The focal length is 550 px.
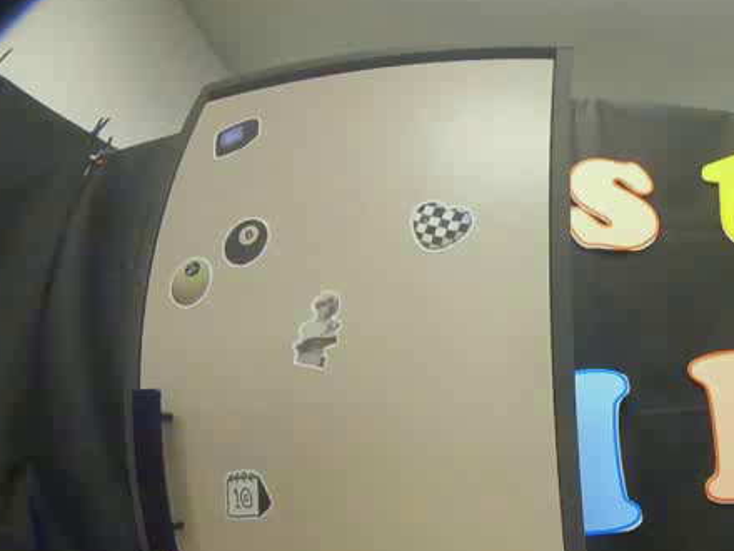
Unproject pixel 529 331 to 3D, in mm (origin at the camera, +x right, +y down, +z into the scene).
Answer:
(118, 46, 369)

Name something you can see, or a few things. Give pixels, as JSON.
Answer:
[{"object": "handle", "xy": [154, 470]}]

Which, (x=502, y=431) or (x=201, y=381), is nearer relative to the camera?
(x=502, y=431)

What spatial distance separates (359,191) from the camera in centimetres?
44.9

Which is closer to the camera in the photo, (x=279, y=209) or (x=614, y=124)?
(x=279, y=209)

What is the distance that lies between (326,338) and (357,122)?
0.710 ft

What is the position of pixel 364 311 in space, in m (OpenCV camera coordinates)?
(-0.001, 0.030, 0.411)

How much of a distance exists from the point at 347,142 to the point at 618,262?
2.357ft

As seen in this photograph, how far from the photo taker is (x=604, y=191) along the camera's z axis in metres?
1.01

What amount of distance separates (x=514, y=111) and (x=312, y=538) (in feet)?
1.38

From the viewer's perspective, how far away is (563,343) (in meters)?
0.36

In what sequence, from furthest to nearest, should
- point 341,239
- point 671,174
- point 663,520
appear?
point 671,174, point 663,520, point 341,239

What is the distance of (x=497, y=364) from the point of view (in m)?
0.37

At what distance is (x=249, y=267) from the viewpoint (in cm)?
45.8

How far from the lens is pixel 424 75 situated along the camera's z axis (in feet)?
1.57

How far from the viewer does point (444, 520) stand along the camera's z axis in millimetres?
344

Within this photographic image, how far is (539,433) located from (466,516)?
88 millimetres

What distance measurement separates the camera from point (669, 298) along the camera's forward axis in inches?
35.56
